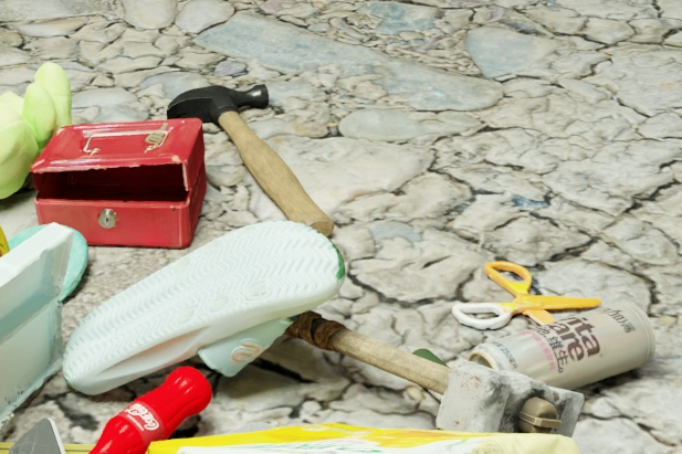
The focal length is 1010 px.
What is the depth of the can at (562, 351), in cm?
77.6
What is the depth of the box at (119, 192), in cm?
100.4
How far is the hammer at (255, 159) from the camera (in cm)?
106.9
